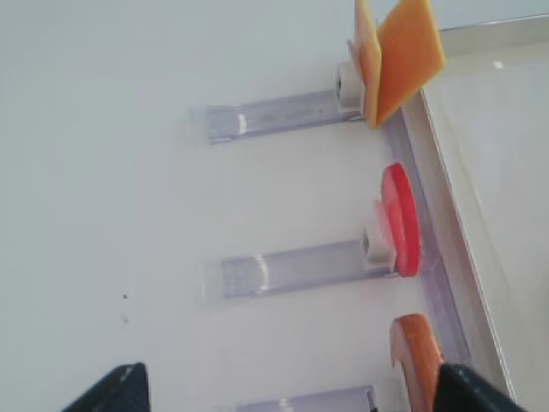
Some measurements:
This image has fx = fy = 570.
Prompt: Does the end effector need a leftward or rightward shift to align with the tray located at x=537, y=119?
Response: Right, as far as I can tell.

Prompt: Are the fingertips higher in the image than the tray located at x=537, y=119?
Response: No.

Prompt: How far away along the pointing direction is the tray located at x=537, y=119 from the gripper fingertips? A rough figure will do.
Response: 15 inches ahead.

